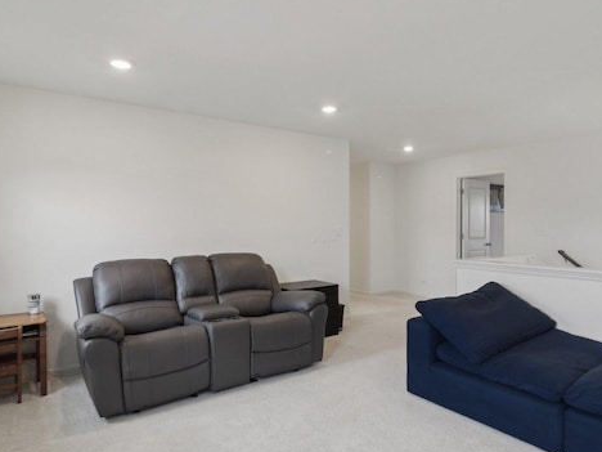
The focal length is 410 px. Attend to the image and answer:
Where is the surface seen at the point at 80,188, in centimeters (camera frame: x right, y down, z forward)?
(-198, -34, 384)

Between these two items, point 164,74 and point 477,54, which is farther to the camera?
point 164,74

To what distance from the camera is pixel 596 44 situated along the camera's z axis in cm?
258

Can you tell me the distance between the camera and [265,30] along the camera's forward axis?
8.17 ft

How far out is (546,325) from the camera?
312cm

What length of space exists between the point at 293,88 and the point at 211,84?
2.24ft

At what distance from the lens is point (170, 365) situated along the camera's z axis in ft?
9.85

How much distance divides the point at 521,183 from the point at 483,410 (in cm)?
416

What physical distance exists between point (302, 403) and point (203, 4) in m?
2.64

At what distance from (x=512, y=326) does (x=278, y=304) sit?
6.65 feet

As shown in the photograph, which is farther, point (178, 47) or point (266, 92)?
point (266, 92)

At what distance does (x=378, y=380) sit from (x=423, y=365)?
1.84 feet

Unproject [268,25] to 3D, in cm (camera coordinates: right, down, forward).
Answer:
(-19, -117, 242)

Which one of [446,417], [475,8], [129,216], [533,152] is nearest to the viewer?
[475,8]

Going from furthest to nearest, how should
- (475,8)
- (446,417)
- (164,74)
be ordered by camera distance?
1. (164,74)
2. (446,417)
3. (475,8)

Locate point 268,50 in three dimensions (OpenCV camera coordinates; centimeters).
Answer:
(-21, -117, 278)

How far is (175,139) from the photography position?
4322 millimetres

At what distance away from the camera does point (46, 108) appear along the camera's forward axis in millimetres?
3706

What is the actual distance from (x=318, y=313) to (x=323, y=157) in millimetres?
2381

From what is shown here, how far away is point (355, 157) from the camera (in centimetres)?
705

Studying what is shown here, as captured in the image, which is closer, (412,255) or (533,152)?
(533,152)

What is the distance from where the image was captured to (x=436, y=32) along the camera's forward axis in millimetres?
2471

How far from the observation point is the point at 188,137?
4.40 metres
